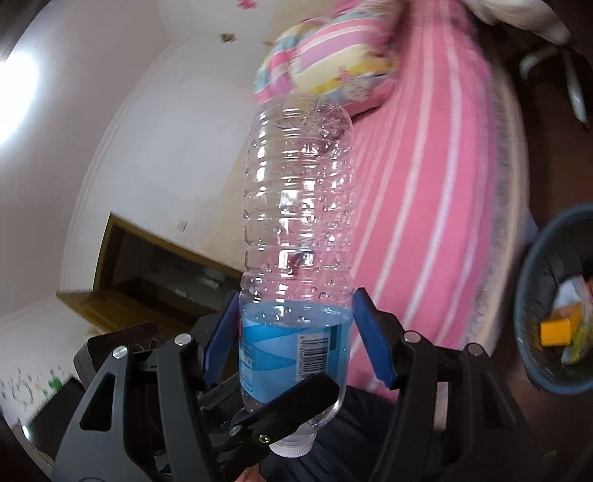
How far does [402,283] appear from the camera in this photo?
0.315m

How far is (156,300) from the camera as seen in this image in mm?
2822

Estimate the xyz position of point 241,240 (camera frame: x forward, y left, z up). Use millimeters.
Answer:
(2020, 505, -22)

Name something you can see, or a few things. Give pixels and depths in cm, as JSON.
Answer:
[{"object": "bottle", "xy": [297, 208], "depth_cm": 9.2}]

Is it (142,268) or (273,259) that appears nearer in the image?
(273,259)

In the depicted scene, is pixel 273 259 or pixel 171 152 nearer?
pixel 273 259

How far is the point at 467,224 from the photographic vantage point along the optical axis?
278mm

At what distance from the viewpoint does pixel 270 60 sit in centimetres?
67.4

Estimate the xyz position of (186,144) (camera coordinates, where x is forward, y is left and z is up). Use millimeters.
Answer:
(1876, 1052, 887)

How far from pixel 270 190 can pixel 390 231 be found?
1.021 feet

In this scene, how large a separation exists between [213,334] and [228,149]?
7.096 feet

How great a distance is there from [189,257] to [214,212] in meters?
0.479

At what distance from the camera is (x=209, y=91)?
1890 mm

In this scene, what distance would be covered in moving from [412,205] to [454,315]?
187mm

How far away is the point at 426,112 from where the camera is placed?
348 millimetres

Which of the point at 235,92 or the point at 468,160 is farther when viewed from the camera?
the point at 235,92

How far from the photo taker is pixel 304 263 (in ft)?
0.307

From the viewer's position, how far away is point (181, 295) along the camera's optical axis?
3.032 meters
